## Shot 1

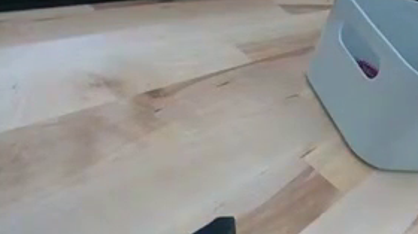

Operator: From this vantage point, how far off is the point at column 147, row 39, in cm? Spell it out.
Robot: thirty-seven centimetres
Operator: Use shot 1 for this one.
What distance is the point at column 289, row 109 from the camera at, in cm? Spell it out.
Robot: thirty-six centimetres
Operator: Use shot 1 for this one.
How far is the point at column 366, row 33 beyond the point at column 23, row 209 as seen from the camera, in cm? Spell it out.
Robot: nine centimetres
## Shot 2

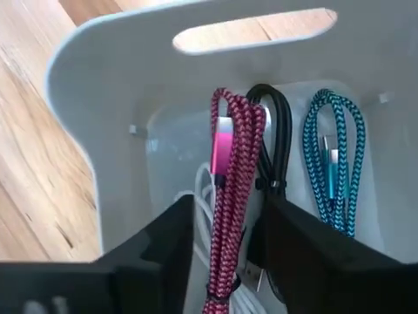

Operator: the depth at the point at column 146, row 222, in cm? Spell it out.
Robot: fifteen centimetres
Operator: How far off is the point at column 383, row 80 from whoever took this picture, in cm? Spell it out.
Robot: thirteen centimetres
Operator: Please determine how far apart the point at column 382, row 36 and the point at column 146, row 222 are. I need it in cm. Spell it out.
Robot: thirteen centimetres
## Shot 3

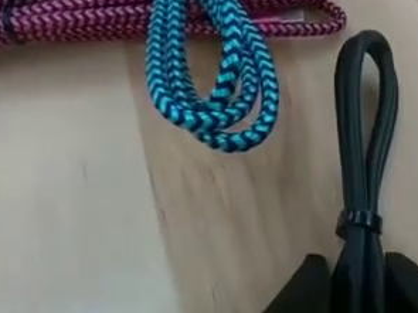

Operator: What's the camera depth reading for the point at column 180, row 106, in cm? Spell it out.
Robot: nine centimetres
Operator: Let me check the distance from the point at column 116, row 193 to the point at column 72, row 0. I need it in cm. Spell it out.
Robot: five centimetres
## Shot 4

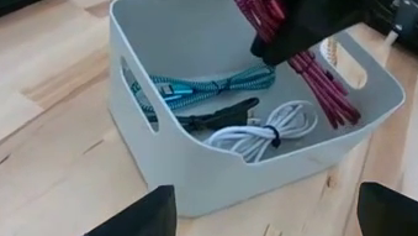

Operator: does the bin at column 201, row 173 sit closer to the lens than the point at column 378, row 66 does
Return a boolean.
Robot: true
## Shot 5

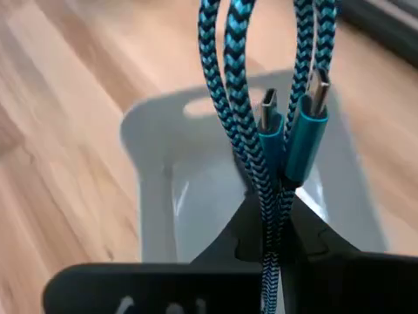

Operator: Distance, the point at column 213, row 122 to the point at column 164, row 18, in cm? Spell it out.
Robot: eighteen centimetres
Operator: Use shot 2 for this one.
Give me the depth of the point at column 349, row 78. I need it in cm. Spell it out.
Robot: fourteen centimetres
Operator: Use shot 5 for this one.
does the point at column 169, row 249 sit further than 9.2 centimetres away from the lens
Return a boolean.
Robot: true
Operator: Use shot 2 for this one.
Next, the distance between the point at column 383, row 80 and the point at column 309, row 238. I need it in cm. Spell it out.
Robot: ten centimetres
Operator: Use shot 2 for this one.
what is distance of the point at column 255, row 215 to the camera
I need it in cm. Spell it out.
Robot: fifteen centimetres
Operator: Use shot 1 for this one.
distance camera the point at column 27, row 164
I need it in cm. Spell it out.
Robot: twenty-four centimetres
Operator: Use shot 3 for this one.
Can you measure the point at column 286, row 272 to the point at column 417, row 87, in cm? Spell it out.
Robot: six centimetres
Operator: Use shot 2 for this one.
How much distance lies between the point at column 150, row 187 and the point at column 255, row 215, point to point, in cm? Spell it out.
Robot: six centimetres
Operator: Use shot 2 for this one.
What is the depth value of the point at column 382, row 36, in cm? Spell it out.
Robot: eleven centimetres
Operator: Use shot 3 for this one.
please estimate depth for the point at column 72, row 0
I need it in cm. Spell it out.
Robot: twelve centimetres
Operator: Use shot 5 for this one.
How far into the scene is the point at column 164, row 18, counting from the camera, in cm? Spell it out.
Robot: thirty-three centimetres
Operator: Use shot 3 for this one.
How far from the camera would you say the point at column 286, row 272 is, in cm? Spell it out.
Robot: ten centimetres
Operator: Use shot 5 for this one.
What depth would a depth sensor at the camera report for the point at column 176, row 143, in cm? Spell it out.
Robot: twenty-four centimetres
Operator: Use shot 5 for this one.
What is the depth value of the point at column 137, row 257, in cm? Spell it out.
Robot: twenty-four centimetres
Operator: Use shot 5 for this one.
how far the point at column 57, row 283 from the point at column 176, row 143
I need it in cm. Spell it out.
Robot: twenty centimetres
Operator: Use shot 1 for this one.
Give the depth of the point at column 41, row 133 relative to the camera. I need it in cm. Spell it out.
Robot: twenty-six centimetres
